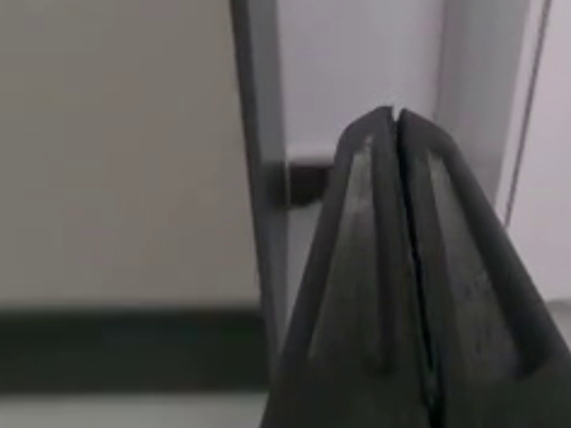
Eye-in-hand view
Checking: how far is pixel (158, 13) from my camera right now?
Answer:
Maybe 43.4 cm.
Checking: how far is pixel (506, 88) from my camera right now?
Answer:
Maybe 47.6 cm.
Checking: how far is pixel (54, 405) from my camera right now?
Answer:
Maybe 67.4 cm.
